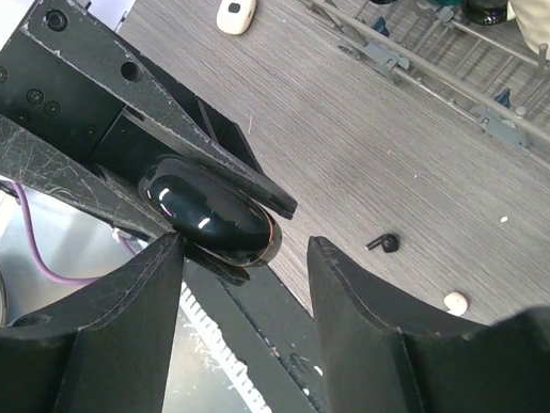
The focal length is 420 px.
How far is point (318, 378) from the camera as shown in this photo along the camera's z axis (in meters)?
0.422

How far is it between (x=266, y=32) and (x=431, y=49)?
19.5 centimetres

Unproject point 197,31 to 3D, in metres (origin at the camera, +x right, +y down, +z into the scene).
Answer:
(-0.104, -0.234, 0.544)

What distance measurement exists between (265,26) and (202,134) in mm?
380

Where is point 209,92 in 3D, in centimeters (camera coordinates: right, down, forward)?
(-8.3, -14.6, 52.5)

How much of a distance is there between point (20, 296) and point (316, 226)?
57.5 cm

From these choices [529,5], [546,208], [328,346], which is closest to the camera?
[328,346]

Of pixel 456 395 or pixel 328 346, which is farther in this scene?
pixel 328 346

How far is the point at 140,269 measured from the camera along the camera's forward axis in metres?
0.103

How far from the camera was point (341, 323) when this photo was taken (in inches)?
3.65

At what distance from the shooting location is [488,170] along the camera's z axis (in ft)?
1.178

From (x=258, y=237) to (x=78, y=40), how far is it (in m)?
0.101

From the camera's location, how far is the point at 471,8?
320mm

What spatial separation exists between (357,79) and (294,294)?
0.230 metres

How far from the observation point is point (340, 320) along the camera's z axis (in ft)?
0.308

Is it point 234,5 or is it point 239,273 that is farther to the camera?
point 234,5

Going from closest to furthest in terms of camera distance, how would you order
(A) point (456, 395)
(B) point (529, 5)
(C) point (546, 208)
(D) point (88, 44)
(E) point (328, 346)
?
1. (A) point (456, 395)
2. (E) point (328, 346)
3. (D) point (88, 44)
4. (B) point (529, 5)
5. (C) point (546, 208)

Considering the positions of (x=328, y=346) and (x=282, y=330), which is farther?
(x=282, y=330)

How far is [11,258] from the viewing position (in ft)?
2.410

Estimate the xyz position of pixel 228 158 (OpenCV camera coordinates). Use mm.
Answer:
(-18, -18, 154)

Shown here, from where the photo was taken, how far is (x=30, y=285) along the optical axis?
69.4 cm

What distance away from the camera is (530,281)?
339mm

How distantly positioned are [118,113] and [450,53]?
1.030 ft
